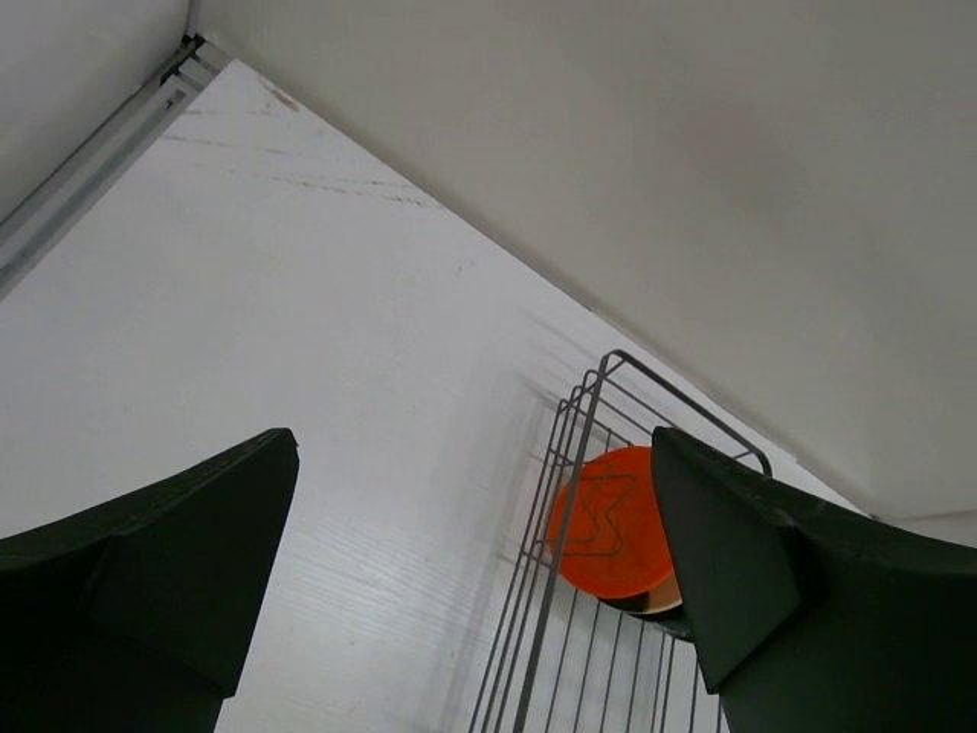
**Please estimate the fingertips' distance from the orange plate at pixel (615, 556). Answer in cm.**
41.8cm

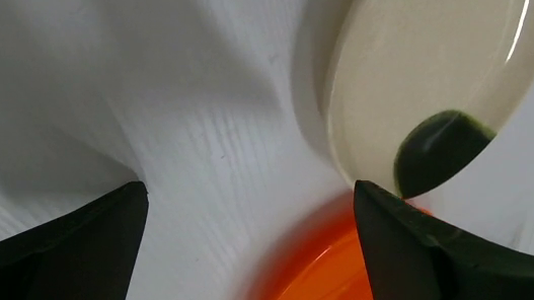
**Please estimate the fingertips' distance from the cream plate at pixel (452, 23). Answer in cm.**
12.7cm

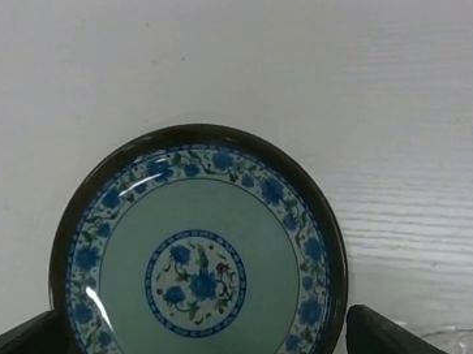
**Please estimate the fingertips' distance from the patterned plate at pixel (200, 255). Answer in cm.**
11.2cm

